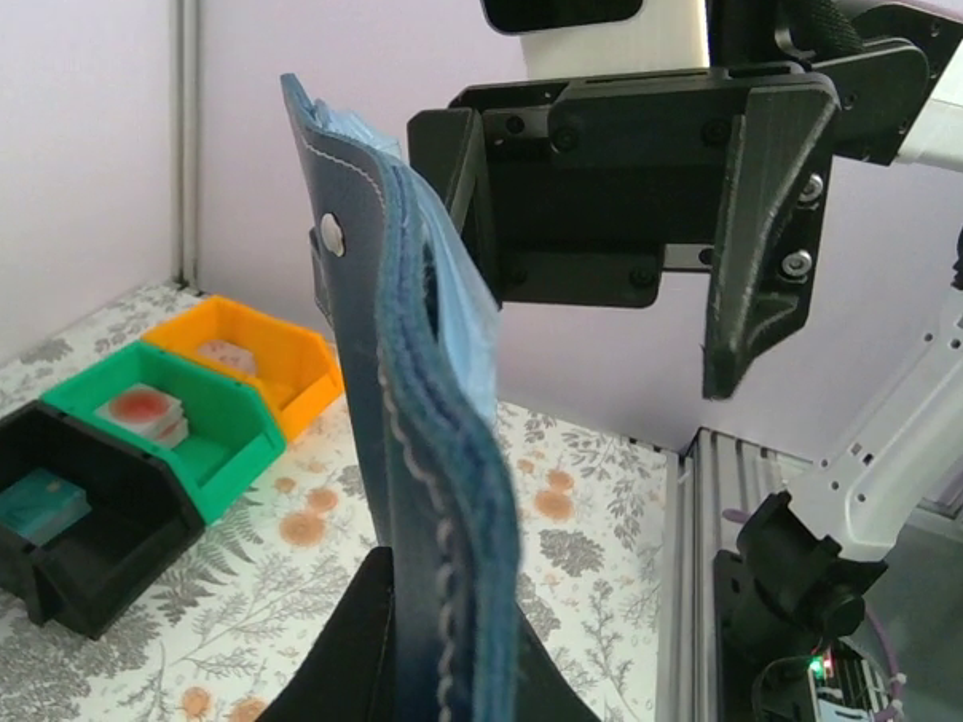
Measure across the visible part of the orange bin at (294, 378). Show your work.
Actual size ≈ 18.4 cm
Edges: (191, 309), (328, 404)
Size in the image = √((328 - 191)² + (404 - 309)²) = 167 px
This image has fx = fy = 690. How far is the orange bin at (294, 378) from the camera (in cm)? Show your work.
Depth = focal length × actual size / size in the image = 690 × 18.4 / 167 = 76.0 cm
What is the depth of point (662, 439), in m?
0.867
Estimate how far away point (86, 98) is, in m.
0.730
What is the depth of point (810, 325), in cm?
74.7
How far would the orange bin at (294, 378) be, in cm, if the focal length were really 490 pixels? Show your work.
Depth = focal length × actual size / size in the image = 490 × 18.4 / 167 = 54.0 cm
